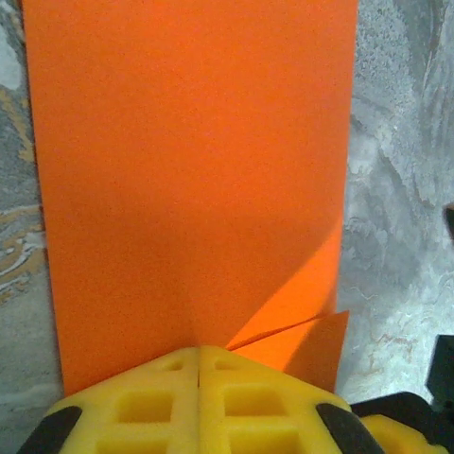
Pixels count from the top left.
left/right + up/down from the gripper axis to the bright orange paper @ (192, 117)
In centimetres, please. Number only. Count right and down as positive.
(-0.1, -5.8)
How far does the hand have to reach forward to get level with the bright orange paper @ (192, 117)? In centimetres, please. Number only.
1.8
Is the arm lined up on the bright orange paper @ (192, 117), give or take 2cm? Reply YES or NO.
NO.
